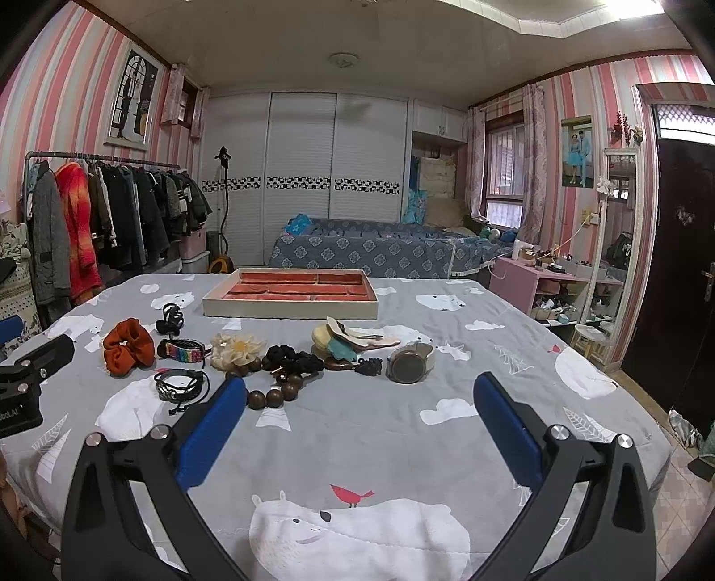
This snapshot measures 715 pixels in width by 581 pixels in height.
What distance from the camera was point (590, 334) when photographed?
1.440 meters

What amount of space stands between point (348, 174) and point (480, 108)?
2.143 meters

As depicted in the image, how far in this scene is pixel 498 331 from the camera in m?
0.456

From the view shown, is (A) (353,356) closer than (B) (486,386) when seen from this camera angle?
No

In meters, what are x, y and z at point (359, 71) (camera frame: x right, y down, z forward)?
(0.009, -2.785, 2.632)

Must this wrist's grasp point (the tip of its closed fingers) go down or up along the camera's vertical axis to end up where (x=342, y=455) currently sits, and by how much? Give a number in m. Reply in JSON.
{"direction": "down", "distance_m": 0.104}

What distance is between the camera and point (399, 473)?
0.625 feet

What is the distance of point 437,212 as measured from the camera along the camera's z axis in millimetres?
3797

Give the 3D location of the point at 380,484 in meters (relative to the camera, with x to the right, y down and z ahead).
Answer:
(0.018, 0.152, 0.180)

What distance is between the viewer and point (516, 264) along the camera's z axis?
1736mm

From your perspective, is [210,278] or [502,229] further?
[502,229]

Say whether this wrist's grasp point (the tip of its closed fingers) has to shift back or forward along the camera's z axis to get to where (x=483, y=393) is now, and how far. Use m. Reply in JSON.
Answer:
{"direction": "back", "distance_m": 0.034}

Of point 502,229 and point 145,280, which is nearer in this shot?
point 145,280

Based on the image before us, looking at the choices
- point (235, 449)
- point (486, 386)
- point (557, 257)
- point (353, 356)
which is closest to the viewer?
point (486, 386)

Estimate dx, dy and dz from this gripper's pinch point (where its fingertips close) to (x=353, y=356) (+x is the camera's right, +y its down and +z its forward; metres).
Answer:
(-0.007, 0.047, 0.233)

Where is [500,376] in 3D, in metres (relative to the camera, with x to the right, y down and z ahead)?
(0.192, 0.111, 0.325)

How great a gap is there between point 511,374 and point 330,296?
1.326 feet

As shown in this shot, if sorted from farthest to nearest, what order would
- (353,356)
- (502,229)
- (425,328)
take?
(502,229) → (425,328) → (353,356)

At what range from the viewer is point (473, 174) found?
3.289 metres

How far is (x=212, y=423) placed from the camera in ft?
0.248

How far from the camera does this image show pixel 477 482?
6.78 inches

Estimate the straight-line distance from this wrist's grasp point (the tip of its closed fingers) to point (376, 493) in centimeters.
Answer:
12.6

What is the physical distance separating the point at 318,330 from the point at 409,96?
414.1 centimetres

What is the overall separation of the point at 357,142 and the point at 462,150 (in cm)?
162.9

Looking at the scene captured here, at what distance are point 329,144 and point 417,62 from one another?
163.9 centimetres

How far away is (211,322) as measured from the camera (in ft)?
1.467

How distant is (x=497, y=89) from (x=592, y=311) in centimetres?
285.5
